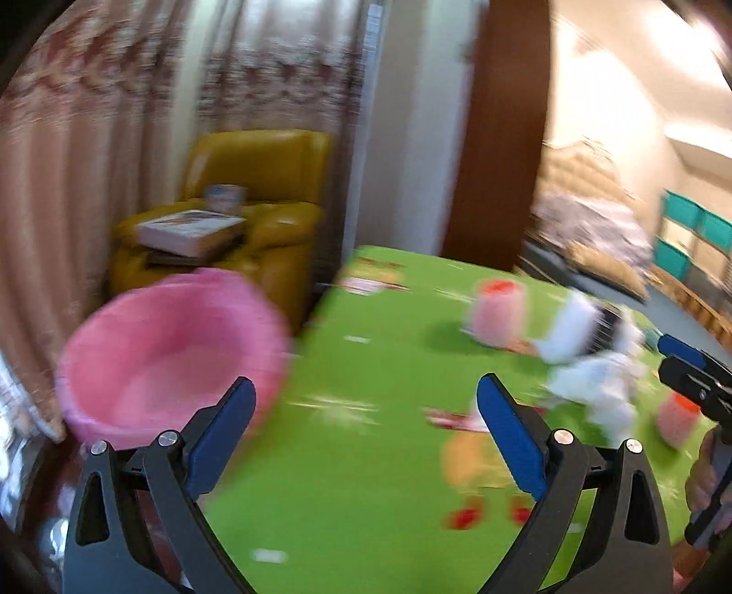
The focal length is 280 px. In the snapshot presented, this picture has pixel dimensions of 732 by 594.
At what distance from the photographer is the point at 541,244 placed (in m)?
1.569

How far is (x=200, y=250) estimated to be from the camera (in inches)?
33.06

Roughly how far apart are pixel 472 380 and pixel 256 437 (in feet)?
0.713

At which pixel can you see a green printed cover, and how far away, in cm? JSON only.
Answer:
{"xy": [366, 456], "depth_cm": 19.3}

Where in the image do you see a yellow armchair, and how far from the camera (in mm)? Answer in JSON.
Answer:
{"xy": [270, 196], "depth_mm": 1333}

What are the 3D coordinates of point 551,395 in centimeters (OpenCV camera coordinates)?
(20.6, 10.7, 25.9)

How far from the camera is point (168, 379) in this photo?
0.257 m

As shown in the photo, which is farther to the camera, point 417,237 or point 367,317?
point 417,237

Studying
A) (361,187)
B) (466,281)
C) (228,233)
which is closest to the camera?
(466,281)

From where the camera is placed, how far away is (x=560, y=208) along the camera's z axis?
56.20 inches

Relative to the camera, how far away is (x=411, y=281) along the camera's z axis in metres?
0.475

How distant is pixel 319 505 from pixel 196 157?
174.7 cm

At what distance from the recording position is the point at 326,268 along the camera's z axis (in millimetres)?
1884

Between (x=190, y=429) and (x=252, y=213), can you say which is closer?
(x=190, y=429)

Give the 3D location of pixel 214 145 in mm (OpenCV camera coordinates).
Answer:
(-867, -878, 1233)

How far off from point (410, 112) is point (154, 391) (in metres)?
1.589

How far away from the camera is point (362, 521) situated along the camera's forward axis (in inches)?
5.78

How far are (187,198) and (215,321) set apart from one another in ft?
4.729

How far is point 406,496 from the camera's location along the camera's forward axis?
0.166m

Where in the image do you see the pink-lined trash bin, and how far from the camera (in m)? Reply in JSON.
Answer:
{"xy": [169, 347], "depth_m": 0.315}
